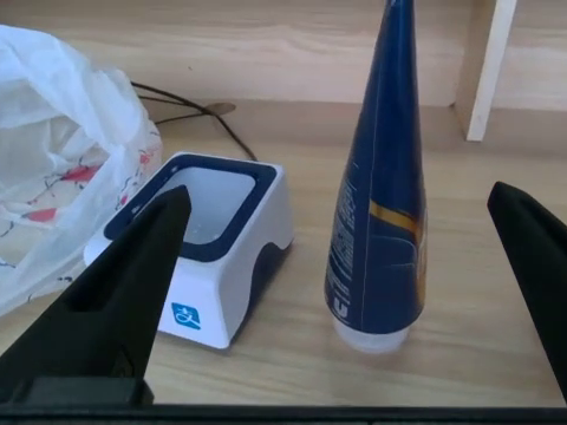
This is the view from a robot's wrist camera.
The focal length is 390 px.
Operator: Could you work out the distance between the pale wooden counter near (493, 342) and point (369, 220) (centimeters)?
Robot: 14 centimeters
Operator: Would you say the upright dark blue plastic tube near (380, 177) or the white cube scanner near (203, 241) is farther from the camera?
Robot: The white cube scanner
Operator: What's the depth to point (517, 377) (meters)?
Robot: 0.21 meters
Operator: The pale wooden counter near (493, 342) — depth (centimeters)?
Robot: 23 centimeters
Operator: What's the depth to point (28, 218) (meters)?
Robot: 0.37 meters
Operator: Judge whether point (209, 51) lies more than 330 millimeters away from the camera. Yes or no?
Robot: Yes
